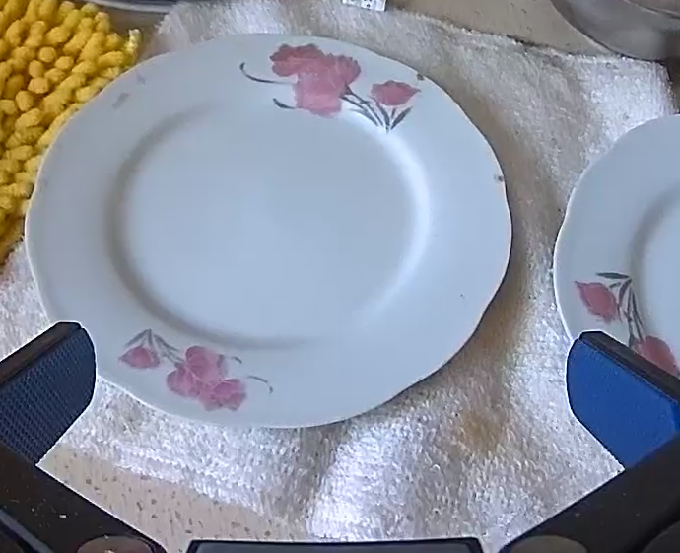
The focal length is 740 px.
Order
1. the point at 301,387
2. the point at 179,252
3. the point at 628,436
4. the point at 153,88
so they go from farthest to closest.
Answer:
the point at 153,88
the point at 179,252
the point at 301,387
the point at 628,436

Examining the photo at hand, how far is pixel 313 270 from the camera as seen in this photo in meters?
0.257

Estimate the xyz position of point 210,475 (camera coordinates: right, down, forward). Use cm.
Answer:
(-4.0, 6.3, 22.1)

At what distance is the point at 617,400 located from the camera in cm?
12.3

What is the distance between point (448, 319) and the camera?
0.242 m

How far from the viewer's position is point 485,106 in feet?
1.013

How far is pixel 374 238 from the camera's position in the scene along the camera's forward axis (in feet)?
0.872

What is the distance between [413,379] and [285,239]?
0.234 feet

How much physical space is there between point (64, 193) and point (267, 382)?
0.353 ft

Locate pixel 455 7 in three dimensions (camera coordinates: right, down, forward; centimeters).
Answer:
(6.0, -13.6, 35.5)

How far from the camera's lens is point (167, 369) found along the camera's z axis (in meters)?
0.227

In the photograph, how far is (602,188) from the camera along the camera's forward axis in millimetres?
272

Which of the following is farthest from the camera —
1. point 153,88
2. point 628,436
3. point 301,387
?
point 153,88

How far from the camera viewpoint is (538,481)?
0.731 ft

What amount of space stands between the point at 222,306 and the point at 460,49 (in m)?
0.171

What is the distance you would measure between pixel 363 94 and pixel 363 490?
6.31 inches

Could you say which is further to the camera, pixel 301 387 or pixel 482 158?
pixel 482 158

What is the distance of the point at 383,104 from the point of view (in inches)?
11.53

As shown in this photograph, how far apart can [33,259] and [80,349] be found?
12.5cm

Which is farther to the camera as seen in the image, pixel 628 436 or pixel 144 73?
pixel 144 73

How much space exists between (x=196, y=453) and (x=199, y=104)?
5.70 inches

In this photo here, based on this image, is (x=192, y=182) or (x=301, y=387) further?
(x=192, y=182)

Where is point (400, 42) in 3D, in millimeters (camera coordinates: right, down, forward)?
(28, -107, 326)
